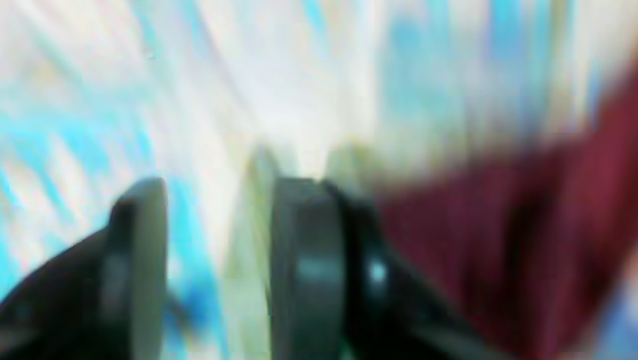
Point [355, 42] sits 16cm from the camera.
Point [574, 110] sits 16cm from the camera.
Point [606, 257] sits 17cm from the camera.
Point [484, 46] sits 16cm from the camera.
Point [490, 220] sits 17cm from the camera.
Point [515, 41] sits 16cm from the camera.
